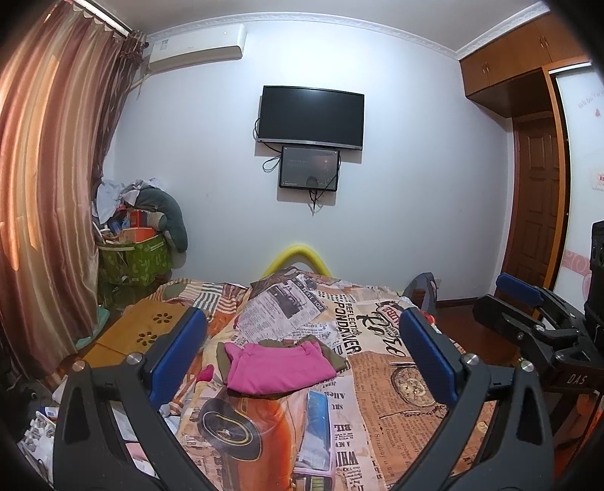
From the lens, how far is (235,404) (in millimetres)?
396

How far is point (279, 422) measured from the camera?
36.0 centimetres

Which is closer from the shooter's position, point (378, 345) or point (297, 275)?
point (378, 345)

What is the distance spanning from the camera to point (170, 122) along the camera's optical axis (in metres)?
1.432

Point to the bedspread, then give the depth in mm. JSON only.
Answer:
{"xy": [377, 377], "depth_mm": 454}

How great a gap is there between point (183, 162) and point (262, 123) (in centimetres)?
67.5

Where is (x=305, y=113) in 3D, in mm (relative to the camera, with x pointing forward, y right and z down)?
(1413, 12, -893)

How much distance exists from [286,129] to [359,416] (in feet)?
5.130

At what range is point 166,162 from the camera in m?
1.504

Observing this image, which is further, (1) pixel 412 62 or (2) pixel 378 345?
(1) pixel 412 62

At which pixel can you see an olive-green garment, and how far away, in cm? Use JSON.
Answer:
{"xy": [336, 357], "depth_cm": 54.8}

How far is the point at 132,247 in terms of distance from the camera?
1.170 metres

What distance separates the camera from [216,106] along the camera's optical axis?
1434 mm

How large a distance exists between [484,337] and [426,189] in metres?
1.341

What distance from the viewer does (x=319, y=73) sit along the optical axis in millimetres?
1404

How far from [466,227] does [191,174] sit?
2.360 meters

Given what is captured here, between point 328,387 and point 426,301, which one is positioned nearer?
point 328,387

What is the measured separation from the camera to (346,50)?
1352 millimetres

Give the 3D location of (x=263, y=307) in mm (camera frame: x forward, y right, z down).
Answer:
(813, -146, 231)
